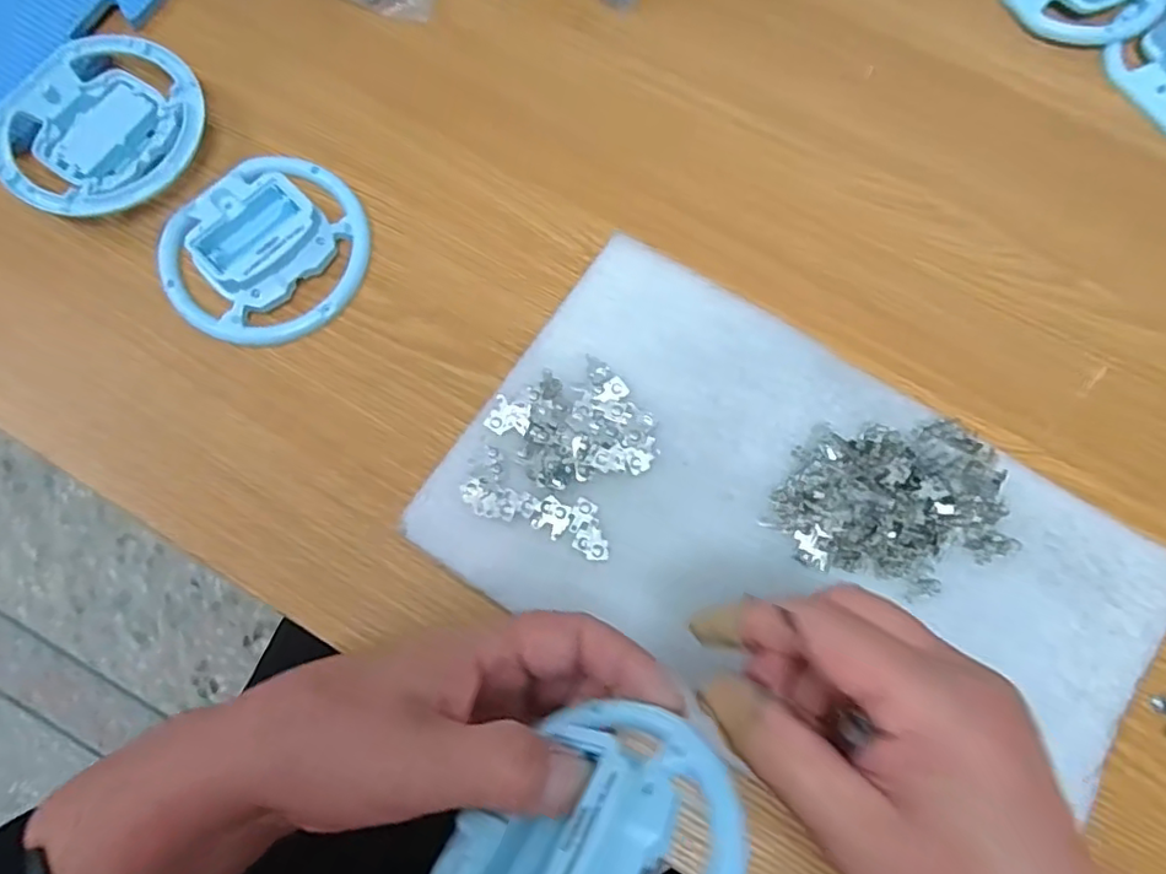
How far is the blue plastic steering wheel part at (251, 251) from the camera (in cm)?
34.7
